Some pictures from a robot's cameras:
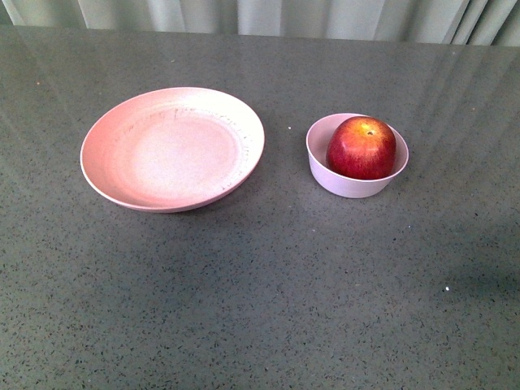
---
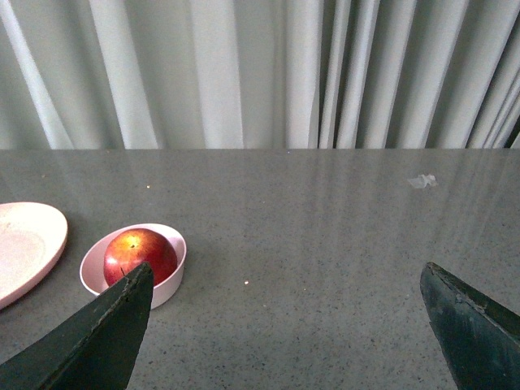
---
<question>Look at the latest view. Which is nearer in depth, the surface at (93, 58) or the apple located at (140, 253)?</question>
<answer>apple located at (140, 253)</answer>
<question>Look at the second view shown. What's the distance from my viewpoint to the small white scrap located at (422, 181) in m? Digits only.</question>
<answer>0.604</answer>
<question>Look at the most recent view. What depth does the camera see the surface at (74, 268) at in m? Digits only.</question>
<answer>0.421</answer>
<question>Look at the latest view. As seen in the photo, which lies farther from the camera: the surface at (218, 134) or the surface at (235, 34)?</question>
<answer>surface at (218, 134)</answer>
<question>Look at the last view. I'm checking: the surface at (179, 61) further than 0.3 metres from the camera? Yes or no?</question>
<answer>yes</answer>
